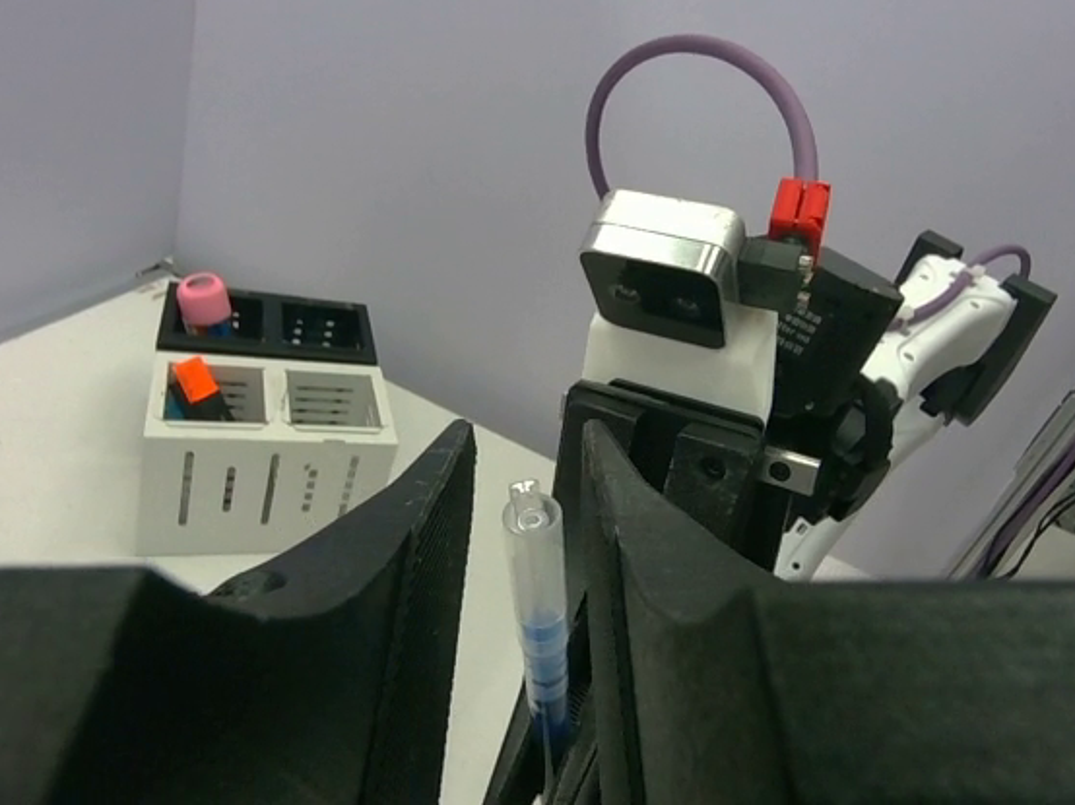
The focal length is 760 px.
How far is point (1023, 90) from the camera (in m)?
0.639
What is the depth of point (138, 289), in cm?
91.4
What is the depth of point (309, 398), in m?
0.670
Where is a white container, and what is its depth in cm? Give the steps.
Pixel: (253, 483)
Opposite edges: (144, 452), (390, 467)
Apparent size = √((390 − 144)² + (467 − 452)²) = 246 px
Real size ≈ 18.3 cm
Distance from the camera = focal length × real size / apparent size = 760 × 18.3 / 246 = 56.5 cm
